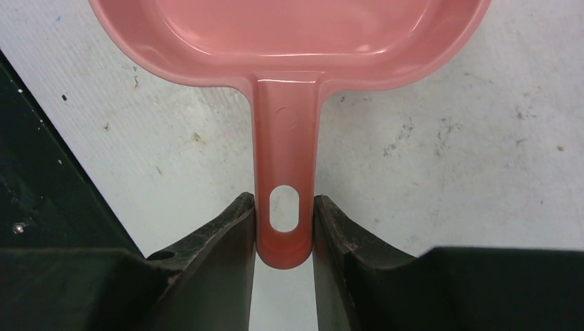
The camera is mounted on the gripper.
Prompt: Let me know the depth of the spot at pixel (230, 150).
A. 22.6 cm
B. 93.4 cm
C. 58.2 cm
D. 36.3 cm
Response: A

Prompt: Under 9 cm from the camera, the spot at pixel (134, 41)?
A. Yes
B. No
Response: B

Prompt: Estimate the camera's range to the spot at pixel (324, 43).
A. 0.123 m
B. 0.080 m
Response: A

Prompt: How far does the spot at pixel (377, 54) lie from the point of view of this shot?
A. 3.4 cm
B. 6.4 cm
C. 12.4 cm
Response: C

